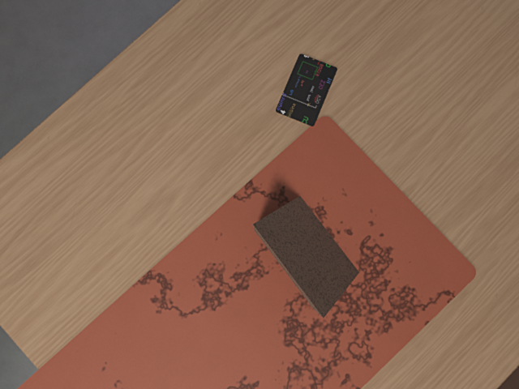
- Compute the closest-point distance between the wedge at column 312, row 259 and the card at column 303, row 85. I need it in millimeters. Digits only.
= 92
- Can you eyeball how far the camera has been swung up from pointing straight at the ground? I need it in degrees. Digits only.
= 8
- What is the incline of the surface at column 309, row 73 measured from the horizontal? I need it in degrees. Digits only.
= 0
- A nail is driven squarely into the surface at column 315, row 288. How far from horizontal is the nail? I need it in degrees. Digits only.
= 36
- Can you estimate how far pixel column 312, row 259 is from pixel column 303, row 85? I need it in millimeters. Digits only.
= 232
